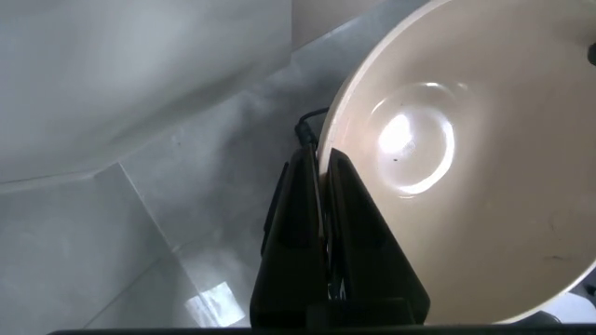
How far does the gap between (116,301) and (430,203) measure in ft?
1.75

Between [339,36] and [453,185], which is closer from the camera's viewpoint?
[453,185]

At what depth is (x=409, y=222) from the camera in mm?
173

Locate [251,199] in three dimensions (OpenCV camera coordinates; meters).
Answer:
(-0.110, 0.067, 0.730)

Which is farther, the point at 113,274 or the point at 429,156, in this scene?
the point at 113,274

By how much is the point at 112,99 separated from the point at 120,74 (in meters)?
0.05

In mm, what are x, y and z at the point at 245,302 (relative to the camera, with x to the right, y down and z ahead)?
(-131, 327, 756)

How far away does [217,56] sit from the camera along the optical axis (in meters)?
0.37

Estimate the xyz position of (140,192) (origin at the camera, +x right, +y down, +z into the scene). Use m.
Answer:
(-0.367, 0.048, 0.706)

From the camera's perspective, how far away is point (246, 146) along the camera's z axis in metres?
0.71

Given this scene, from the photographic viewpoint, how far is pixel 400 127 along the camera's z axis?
167 millimetres

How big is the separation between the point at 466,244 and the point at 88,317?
50.6 centimetres

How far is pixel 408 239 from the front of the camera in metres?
0.17

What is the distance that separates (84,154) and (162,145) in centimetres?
25.2

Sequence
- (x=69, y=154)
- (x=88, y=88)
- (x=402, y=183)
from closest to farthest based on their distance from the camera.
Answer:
(x=402, y=183) < (x=88, y=88) < (x=69, y=154)

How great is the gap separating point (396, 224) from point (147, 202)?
676 mm

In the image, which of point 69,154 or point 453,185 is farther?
point 69,154

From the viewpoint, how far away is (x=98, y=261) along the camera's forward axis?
0.50m

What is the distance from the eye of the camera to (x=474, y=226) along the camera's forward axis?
0.17 meters

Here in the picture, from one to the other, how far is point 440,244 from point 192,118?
1.895 feet

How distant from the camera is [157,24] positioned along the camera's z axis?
0.24 m

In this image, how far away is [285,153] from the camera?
2.390 feet

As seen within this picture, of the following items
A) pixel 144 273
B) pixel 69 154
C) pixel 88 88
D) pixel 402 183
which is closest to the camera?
pixel 402 183
